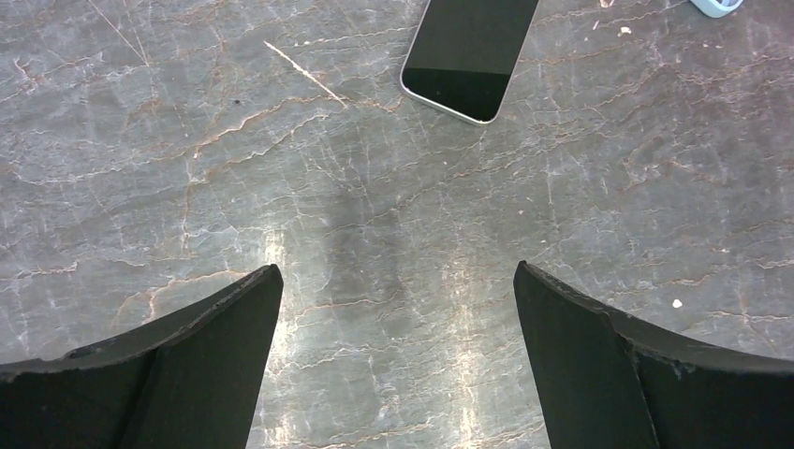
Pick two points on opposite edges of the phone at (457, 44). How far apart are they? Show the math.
Real size ≈ 7.2 cm
Endpoints: (417, 30), (515, 65)
Size in the image = sqrt((515 - 417)^2 + (65 - 30)^2) = 104 px
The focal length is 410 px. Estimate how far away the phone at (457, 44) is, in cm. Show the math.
Distance = focal length * real size / size in the image = 410 * 7.2 / 104 = 28.4 cm
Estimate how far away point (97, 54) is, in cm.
25.4
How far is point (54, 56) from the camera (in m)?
0.251
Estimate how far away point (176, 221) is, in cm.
25.8
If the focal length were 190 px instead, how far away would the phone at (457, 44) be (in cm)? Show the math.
Distance = focal length * real size / size in the image = 190 * 7.2 / 104 = 13.2 cm
